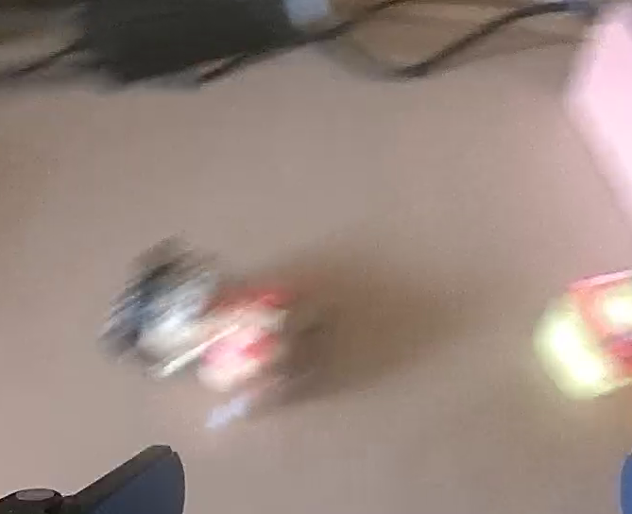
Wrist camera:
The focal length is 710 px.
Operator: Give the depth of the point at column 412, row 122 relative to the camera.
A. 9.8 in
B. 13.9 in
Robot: B.
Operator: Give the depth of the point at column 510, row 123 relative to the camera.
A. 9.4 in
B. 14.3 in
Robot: B.
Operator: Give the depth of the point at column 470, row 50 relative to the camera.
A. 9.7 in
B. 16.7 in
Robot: B.
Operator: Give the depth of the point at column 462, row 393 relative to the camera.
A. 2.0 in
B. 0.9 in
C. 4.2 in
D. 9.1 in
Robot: D.
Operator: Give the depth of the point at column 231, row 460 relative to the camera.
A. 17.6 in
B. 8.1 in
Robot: B.
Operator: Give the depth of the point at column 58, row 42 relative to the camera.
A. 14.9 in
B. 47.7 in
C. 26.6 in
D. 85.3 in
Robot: A.
